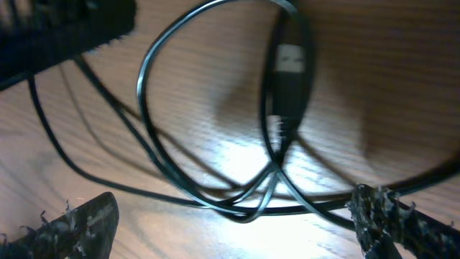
[request] Side of the plug near (289, 61) with respect to the end effector: left or right?
(A) right
(B) left
[reply] A
[request] With 20 millimetres more along my pointing direction, would I still be short of the plug near (289, 61)?
(A) Yes
(B) No
[reply] A
